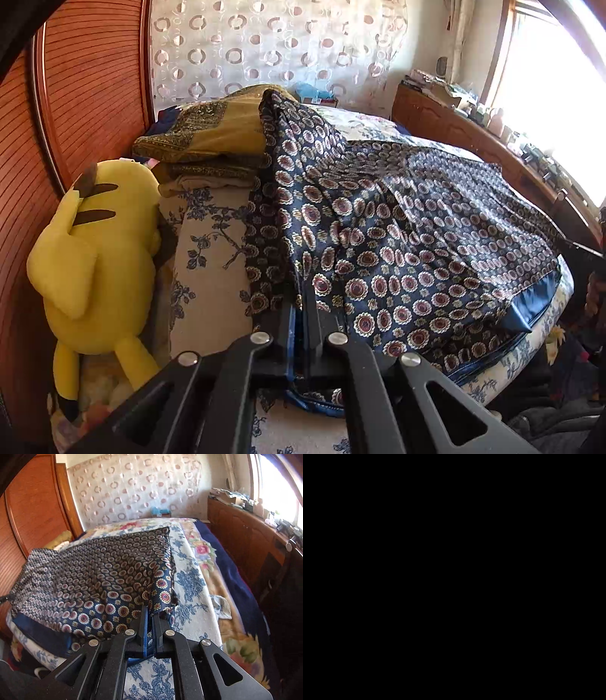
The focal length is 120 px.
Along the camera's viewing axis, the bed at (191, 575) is 20.0 cm out.
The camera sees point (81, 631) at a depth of 13.3 cm.
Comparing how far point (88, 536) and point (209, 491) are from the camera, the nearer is point (88, 536).
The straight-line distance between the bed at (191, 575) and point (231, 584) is 42.4 cm.
